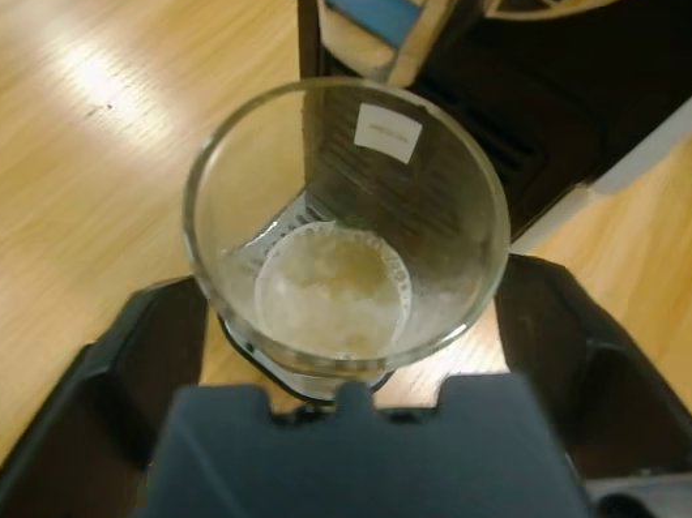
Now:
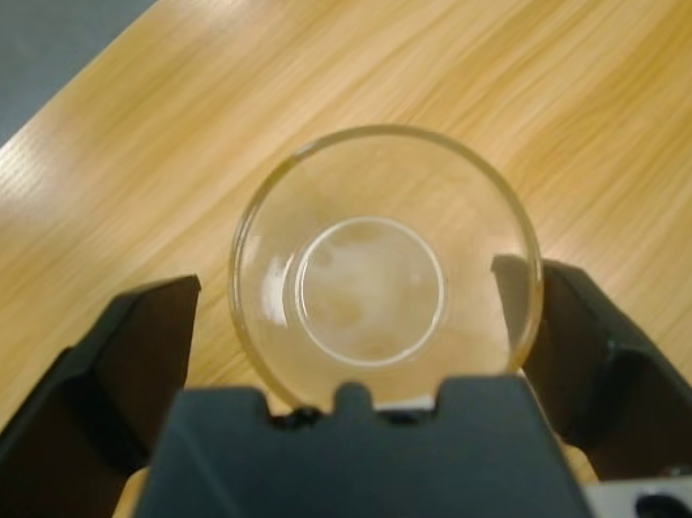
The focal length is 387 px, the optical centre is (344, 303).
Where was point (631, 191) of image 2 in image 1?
[251, 17]
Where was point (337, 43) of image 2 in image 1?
out of view
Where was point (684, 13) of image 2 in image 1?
out of view
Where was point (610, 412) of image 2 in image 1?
on the gripper
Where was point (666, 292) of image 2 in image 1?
[283, 70]
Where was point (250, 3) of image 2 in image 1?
out of view
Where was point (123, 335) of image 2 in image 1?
on the gripper
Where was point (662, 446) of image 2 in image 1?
on the gripper
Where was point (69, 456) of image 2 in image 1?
on the gripper
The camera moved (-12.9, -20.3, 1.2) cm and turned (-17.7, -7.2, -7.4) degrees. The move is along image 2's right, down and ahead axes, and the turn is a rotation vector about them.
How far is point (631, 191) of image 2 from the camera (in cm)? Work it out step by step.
Match in image 1: (251, 17)
Lens distortion: small
With the camera's turn undone = (251, 17) rotated by (17.7, 7.2, 7.4) degrees = (336, -234)
Parallax in y = -234 - 191 = -425 px
Pixels from centre = -234 - 303 = -537 px
Depth = (focal length * move down - pixels from centre * move ahead) / parallax = (387 * (-20.3) - (-537) * 1.2) / (-425) = (-7856.1 - (-644.4)) / (-425) = -7211.7 / (-425) = 17.0 cm
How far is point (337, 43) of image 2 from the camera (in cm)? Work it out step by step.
Match in image 1: out of view, so can't triangulate
Depth ~ 16.7 cm
